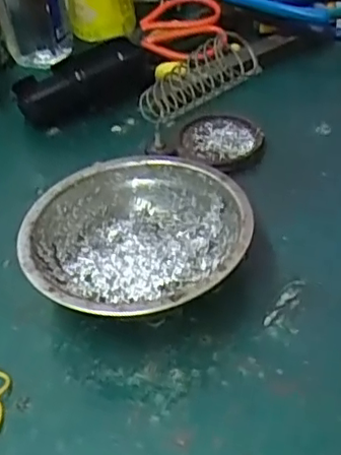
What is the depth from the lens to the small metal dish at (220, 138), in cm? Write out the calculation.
Edge pixels: (180, 131), (261, 147)
True size across the view ≈ 6.3 cm
Size in the image = √((261 - 180)² + (147 - 131)²) = 83 px
Focal length ≈ 600 px
Depth = focal length · true size / size in the image = 600 · 6.3 / 83 = 45.5 cm
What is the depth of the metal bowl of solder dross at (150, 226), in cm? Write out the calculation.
Edge pixels: (16, 236), (253, 236)
True size across the view ≈ 13.6 cm
Size in the image = 253 - 16 = 237 px
Depth = focal length · true size / size in the image = 600 · 13.6 / 237 = 34.4 cm
